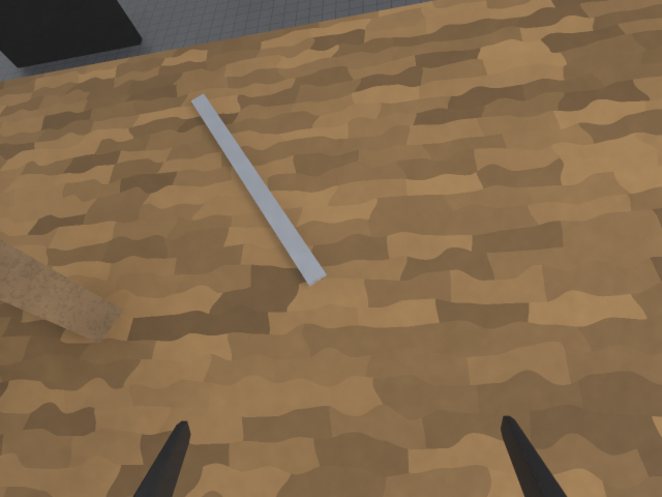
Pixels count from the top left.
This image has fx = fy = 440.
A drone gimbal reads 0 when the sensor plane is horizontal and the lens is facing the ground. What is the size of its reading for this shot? 31 degrees.
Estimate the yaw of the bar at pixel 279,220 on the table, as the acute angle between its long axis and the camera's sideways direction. 59 degrees.
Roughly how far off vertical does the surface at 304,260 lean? 90 degrees.
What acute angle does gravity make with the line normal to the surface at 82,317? 90 degrees.
